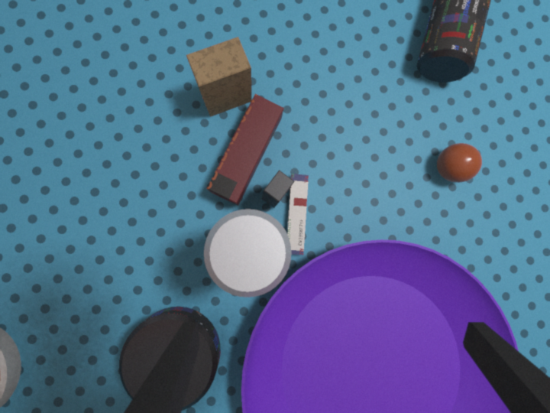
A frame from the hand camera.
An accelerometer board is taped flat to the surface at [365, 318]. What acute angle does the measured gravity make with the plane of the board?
around 90 deg
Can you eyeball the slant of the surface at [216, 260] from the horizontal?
around 0 deg
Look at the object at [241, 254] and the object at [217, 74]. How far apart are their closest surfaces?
around 4.4 in
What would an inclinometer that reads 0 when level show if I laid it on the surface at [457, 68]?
around 90 deg
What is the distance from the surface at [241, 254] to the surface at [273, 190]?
around 3.2 in
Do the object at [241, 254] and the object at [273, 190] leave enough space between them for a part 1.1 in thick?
no
